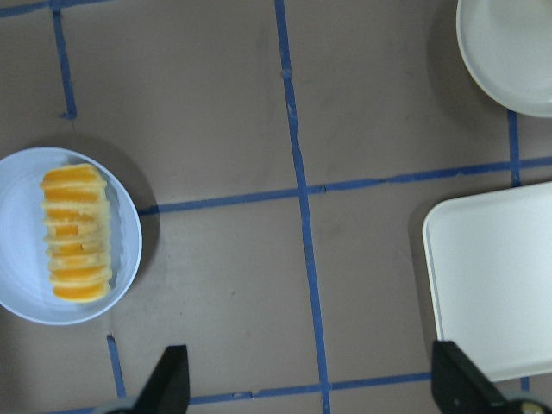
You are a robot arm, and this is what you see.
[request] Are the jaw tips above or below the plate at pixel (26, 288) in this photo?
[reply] The jaw tips appear below the plate at pixel (26, 288) in the photo.
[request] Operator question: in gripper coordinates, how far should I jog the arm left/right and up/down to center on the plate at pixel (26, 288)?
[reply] You'd move 30.3cm to the left and 6.5cm down.
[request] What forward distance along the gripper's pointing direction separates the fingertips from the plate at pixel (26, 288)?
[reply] I'd say 28.9cm.
